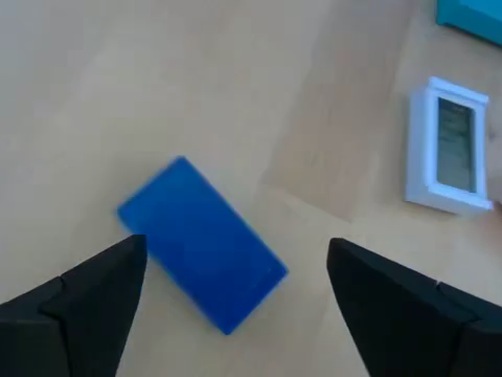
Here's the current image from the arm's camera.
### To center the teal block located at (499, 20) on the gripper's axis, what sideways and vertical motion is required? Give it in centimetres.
In gripper coordinates, pointing the fingers straight at the teal block located at (499, 20) calls for a shift of 15.7 centimetres right and 8.2 centimetres up.

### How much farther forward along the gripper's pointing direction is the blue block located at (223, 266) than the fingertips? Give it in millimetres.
Looking down the gripper's axis, the fingertips are behind the blue block located at (223, 266) by 15 millimetres.

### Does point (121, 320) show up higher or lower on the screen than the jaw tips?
In the image, point (121, 320) appears lower than the jaw tips.

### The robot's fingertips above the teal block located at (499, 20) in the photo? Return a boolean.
False.

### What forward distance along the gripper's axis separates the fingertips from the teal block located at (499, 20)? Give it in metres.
The teal block located at (499, 20) lies ahead of the gripper tips, along the gripper axis, by 0.116 metres.

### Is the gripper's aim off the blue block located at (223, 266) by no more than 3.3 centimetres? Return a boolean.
true

